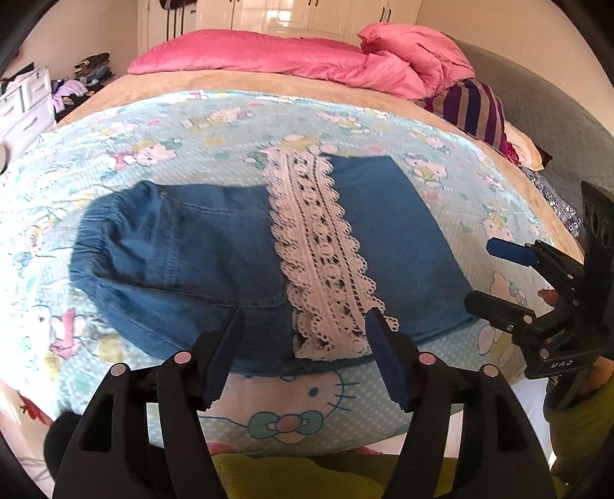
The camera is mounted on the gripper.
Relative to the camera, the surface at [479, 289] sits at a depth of 20.3 cm.
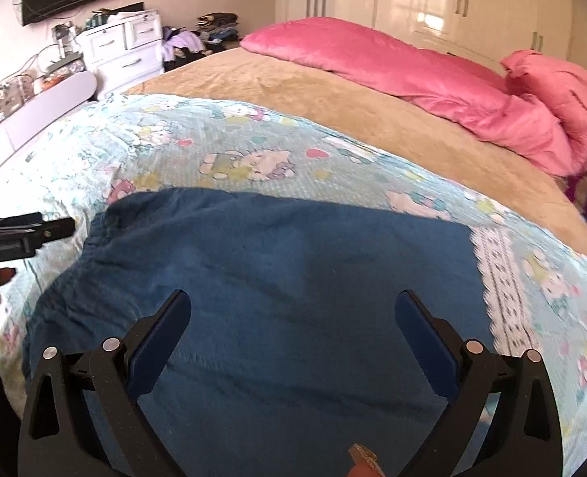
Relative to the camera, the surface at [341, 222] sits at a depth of 25.2 cm.
